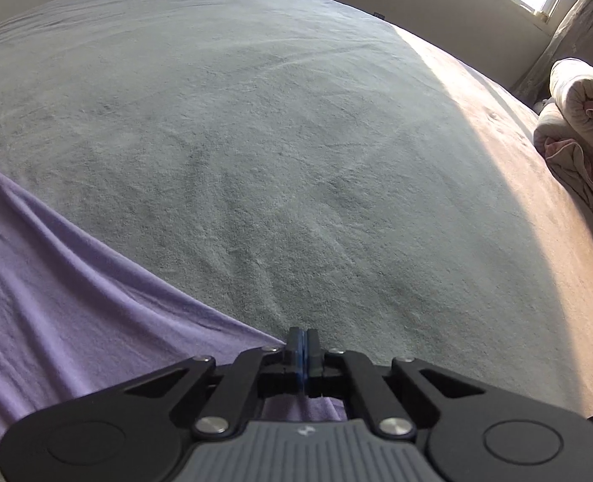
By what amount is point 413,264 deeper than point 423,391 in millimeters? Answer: 161 millimeters
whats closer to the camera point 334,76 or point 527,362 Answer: Point 527,362
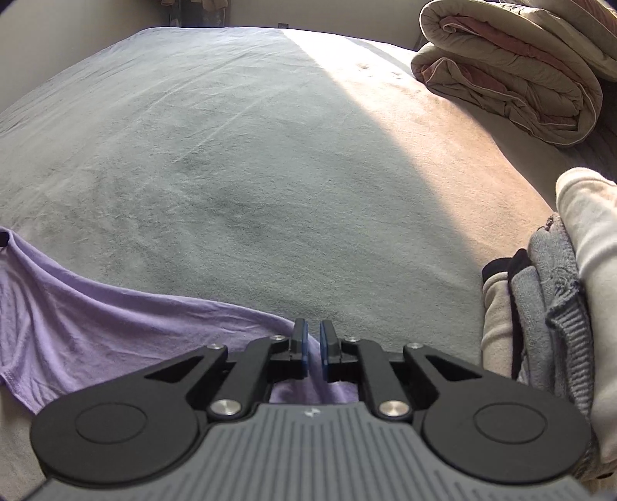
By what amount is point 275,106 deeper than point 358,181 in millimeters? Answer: 100 millimeters
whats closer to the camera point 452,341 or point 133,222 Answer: Point 452,341
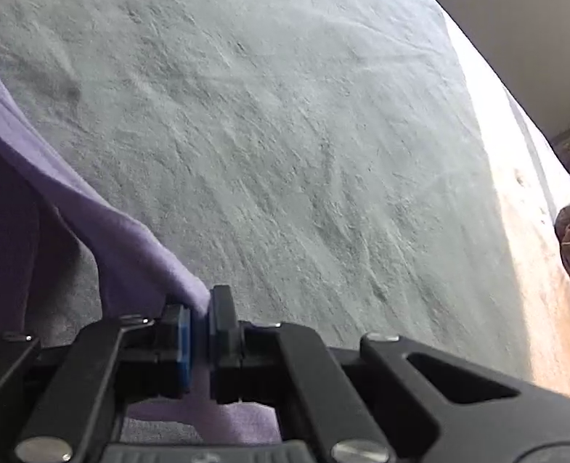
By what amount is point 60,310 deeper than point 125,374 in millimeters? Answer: 163 millimeters
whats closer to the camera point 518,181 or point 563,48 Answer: Point 518,181
